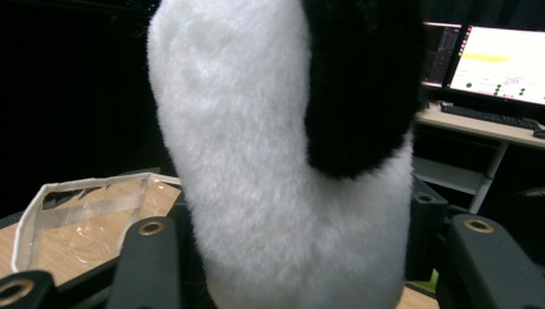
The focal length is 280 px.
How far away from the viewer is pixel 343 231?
0.060 meters

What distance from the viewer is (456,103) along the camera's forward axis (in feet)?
5.441

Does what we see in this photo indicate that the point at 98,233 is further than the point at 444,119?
No

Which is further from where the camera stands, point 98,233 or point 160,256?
point 98,233

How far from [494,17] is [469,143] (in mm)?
681

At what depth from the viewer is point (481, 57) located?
5.048 ft

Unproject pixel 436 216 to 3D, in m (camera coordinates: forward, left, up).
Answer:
(0.075, -0.044, -0.017)

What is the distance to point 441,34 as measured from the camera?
1644 millimetres

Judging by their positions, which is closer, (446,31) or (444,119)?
(444,119)

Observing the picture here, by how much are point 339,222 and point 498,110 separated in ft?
6.400

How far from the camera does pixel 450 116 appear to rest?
144.3 cm

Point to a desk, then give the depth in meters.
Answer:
(482, 122), 1.382 meters

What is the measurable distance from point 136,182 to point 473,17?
189.7 cm

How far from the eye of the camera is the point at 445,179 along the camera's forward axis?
5.585ft

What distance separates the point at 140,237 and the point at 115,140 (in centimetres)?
154.4

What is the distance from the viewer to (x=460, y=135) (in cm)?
161.2

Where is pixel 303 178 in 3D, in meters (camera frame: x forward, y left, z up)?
(0.059, -0.007, -0.005)

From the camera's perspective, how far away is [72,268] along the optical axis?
1.467ft
